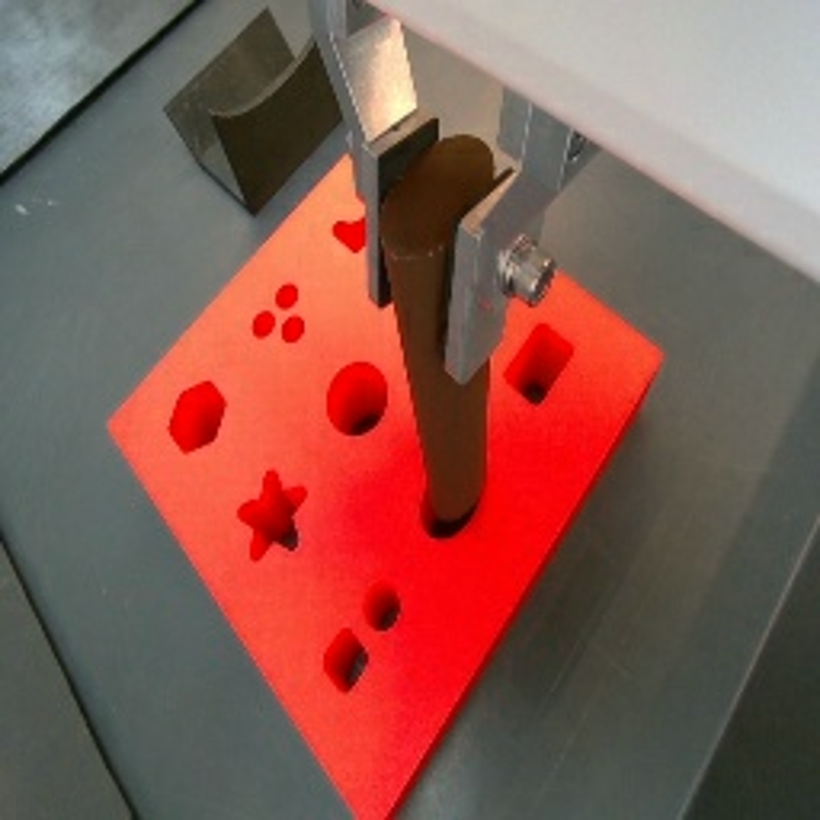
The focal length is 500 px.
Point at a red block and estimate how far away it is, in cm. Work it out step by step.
Location: (309, 536)
Endpoints: (161, 362), (527, 586)
Apparent span = sqrt((527 - 161)^2 + (586 - 362)^2) = 429 px
Real span ≈ 23.4 cm
Distance from the camera = focal length * real span / apparent span = 500 * 23.4 / 429 = 27.3 cm
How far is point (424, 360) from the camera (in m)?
0.15
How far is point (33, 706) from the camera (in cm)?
27.3
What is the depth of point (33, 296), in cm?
41.1
